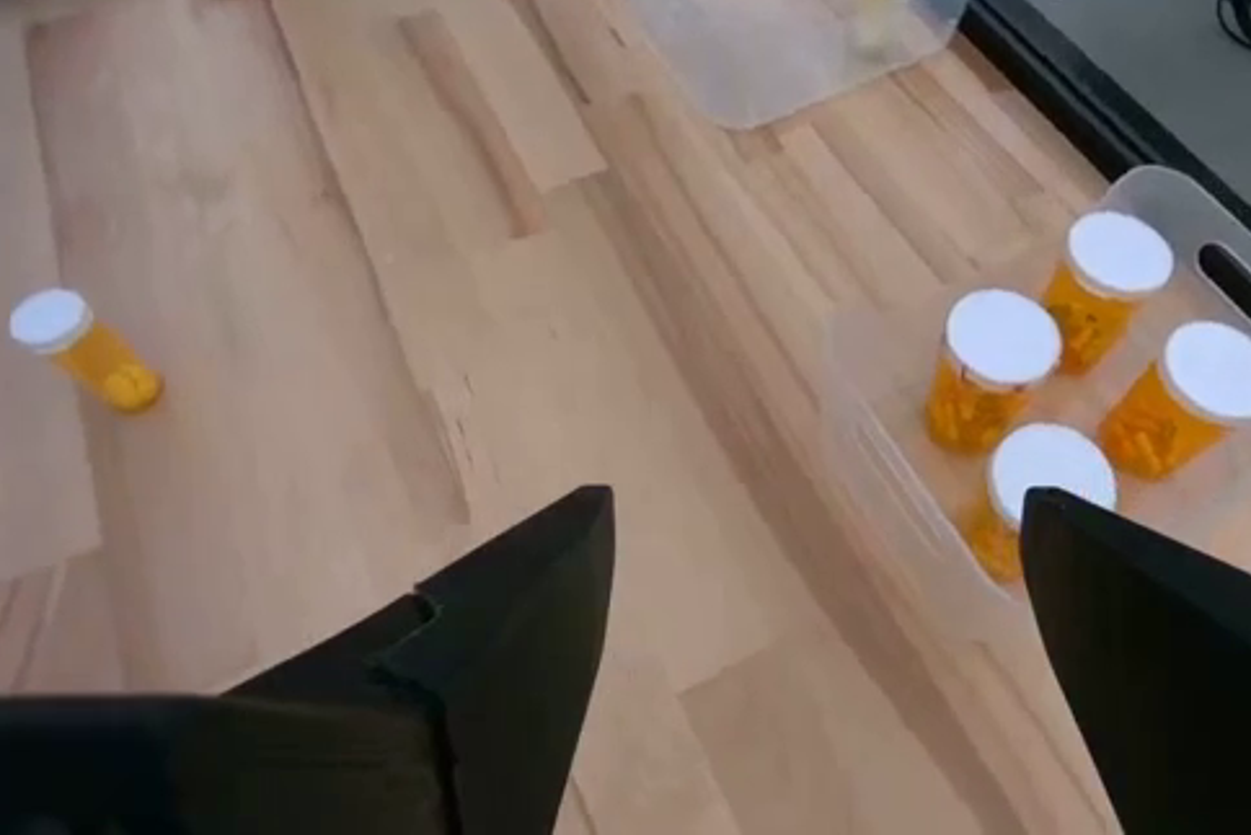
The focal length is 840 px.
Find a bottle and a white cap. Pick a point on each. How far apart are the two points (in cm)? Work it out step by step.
Bottle: pixel (58, 329), depth ≈ 32.7 cm
White cap: pixel (998, 329), depth ≈ 33.3 cm
Gap in the image plane ≈ 37.1 cm
Depth gap = 33.3 − 32.7 = 0.6 cm
Total distance = √(gap in the image plane² + depth gap²) = √(37.1² + 0.6²) = 37.1 cm
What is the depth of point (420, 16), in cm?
53.1
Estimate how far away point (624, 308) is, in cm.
42.0
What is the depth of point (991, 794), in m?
0.315
